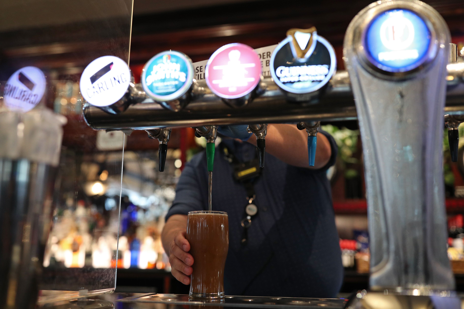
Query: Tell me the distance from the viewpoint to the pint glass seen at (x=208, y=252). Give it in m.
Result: That's 1.008 metres.
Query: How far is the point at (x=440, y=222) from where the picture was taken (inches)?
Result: Estimated at 29.2 inches.
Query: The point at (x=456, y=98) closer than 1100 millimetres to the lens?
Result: yes
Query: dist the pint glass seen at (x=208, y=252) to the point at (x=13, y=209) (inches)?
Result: I get 13.3 inches.
